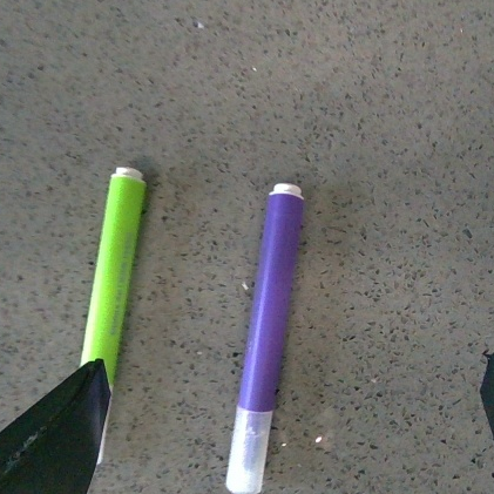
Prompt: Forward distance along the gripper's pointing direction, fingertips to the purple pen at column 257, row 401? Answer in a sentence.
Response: Depth-wise, along the approach, the purple pen at column 257, row 401 lies in front of the fingers by 63 mm.

